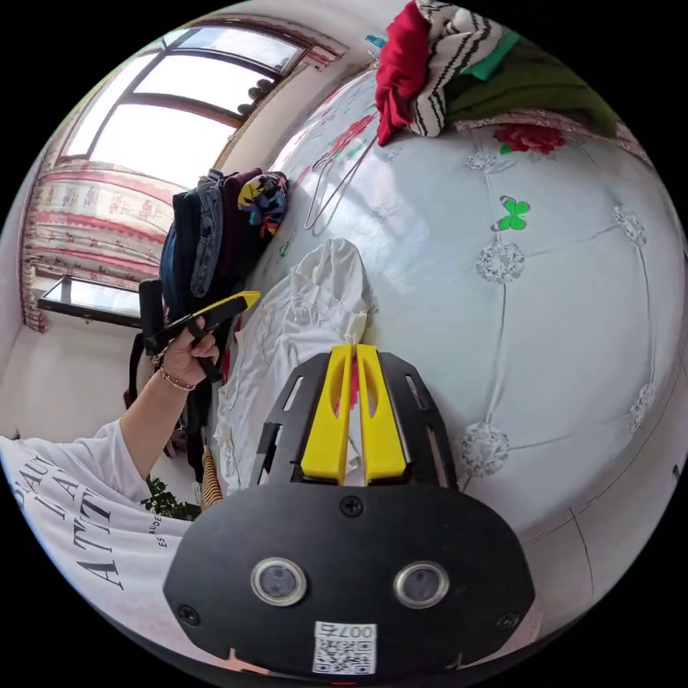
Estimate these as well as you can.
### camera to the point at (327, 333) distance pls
approximately 181 mm

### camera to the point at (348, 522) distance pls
approximately 41 mm

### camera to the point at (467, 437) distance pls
approximately 86 mm

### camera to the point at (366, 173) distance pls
approximately 187 mm

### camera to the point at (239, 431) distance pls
approximately 344 mm

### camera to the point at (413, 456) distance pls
approximately 61 mm

